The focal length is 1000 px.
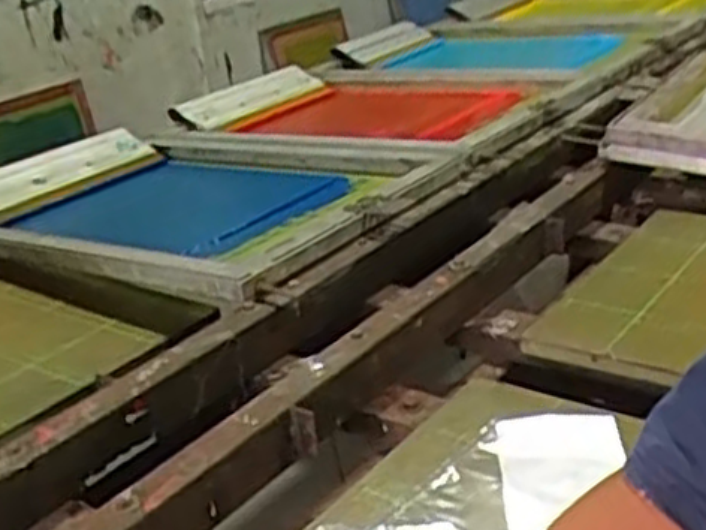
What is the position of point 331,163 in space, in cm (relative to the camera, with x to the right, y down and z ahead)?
(-3.2, -14.9, 147.5)

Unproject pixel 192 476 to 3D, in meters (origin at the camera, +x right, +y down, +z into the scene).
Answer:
(-0.126, 0.166, 0.788)

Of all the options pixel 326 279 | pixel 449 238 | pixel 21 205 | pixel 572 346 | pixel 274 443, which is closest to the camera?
pixel 274 443

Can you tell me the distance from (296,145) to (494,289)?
533mm

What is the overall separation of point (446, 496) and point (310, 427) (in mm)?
144

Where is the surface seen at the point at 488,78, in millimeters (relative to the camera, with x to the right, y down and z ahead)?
(256, -352, 1881)

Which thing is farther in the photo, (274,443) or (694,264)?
(694,264)

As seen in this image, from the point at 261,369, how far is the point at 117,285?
0.255 meters

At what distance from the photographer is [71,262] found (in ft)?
3.962

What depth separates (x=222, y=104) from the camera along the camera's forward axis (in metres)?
1.763

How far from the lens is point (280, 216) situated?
1301 millimetres

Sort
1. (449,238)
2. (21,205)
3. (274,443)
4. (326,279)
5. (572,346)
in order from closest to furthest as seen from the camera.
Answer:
(274,443) → (572,346) → (326,279) → (449,238) → (21,205)

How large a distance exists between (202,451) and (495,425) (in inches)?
9.94

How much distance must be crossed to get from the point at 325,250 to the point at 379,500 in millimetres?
416

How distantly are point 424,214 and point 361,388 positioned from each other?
0.368 metres

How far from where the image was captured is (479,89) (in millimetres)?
1819

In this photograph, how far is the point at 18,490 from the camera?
2.714 ft

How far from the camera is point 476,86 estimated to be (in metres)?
1.837

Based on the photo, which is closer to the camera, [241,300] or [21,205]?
[241,300]

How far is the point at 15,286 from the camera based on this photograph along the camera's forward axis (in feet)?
3.992

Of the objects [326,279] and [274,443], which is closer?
[274,443]

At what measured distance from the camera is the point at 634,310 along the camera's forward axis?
1.041 metres

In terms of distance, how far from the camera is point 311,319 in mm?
1081
